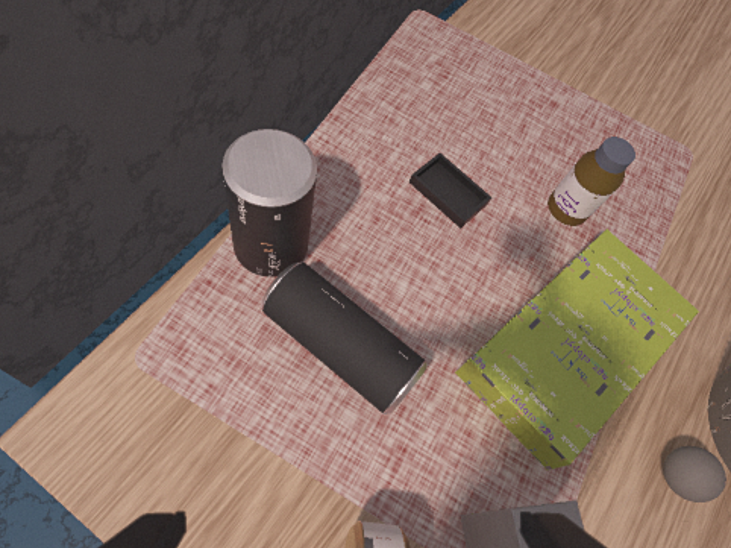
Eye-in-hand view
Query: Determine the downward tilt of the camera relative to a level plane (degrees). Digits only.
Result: 63
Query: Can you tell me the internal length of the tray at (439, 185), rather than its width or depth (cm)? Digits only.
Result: 6.3
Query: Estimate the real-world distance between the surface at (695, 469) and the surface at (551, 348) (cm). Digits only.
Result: 13.8
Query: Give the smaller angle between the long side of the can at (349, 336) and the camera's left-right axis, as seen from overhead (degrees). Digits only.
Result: 39
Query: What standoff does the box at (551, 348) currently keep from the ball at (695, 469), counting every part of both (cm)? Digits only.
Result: 5.8
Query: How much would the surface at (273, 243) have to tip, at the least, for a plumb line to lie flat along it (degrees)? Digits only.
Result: 0
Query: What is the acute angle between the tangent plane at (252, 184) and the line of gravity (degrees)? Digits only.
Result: 89
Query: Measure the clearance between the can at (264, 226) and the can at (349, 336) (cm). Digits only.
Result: 0.8
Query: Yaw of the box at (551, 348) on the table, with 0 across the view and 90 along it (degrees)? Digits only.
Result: 43
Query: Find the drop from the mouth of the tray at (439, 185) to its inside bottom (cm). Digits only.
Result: 1.0
